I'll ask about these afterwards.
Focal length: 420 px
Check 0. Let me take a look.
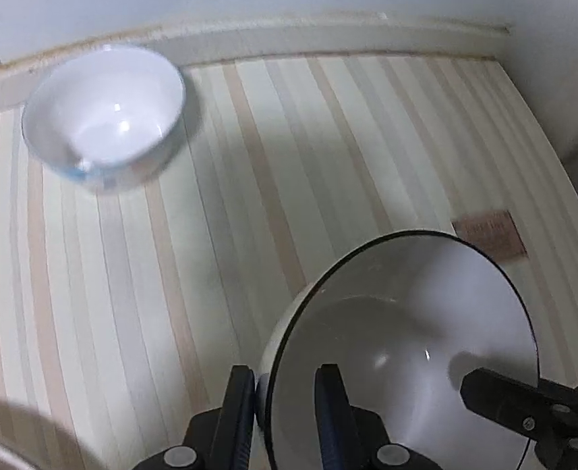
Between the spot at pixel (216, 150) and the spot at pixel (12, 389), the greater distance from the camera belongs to the spot at pixel (216, 150).
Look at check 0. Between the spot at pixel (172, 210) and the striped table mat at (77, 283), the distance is 8.6 cm.
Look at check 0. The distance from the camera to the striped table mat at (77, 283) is 25.8 cm.
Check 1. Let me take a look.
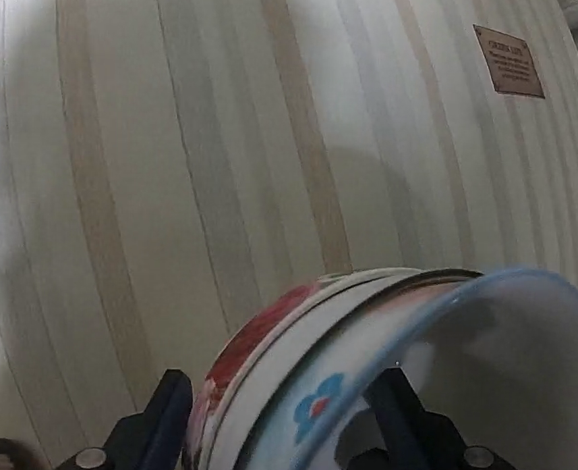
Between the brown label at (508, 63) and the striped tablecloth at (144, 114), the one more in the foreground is the striped tablecloth.
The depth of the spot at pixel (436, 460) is 7.4 cm.
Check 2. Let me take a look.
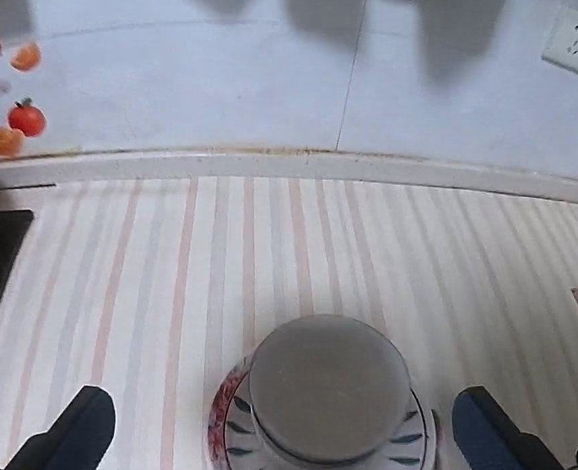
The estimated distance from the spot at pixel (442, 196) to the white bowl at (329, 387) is 42.7 cm.
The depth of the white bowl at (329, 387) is 26.5 cm.
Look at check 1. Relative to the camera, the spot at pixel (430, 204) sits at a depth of 19.3 cm.
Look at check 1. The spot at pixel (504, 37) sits 24.4 cm from the camera.
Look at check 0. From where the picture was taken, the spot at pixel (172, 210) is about 29.3 cm away.
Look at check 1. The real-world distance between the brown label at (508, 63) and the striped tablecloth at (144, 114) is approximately 24.1 cm.
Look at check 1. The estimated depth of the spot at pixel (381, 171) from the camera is 18.0 cm.
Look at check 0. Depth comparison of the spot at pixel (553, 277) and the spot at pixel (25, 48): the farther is the spot at pixel (553, 277).
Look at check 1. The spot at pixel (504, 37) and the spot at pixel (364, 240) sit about 20.2 cm from each other.
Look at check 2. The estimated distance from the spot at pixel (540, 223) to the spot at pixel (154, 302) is 59.3 cm.
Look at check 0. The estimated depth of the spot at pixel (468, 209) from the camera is 34.7 cm.
